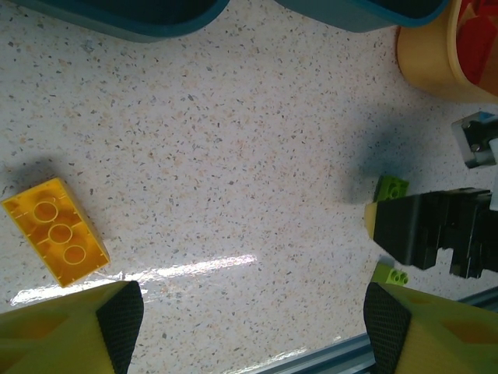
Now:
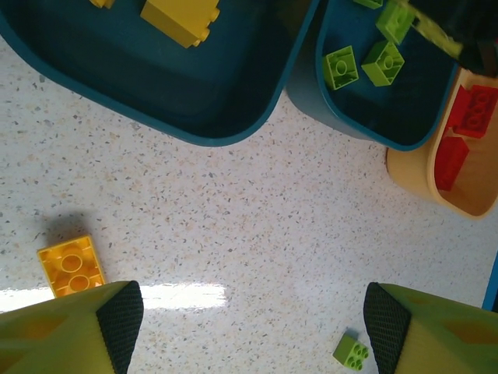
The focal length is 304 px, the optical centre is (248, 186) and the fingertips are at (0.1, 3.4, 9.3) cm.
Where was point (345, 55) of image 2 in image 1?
out of view
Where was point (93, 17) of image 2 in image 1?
out of view
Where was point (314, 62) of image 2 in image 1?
out of view
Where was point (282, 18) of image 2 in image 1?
out of view
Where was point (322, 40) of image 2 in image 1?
out of view
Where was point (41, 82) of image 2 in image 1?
out of view
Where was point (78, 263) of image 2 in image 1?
[53, 211]
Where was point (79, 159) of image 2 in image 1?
[30, 95]
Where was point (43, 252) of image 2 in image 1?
[9, 202]
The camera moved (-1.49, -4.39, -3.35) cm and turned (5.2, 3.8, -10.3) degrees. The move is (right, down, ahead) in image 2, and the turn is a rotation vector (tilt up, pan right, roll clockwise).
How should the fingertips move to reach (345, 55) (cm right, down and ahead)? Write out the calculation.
Match in image 1: out of view, so can't triangulate
Depth by eye ≈ 27.9 cm
Right of the camera = (x - centre x) × depth / focal length = (345 - 248) × 27.9 / 304 = 8.9 cm
Down from the camera = (y - centre y) × depth / focal length = (55 - 186) × 27.9 / 304 = -12.0 cm
From the fingertips = (right, down, depth) - fingertips = (8.9, -12.0, 27.9) - (0.1, 3.4, 9.3) = (8.8, -15.4, 18.6) cm
Between the fingers? no
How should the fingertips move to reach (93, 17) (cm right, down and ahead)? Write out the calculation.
Match in image 1: out of view, so can't triangulate
Depth by eye ≈ 20.1 cm
Right of the camera ≈ -10.4 cm
Down from the camera ≈ -11.3 cm
From the fingertips = (right, down, depth) - fingertips = (-10.4, -11.3, 20.1) - (0.1, 3.4, 9.3) = (-10.5, -14.7, 10.8) cm
Between the fingers? no
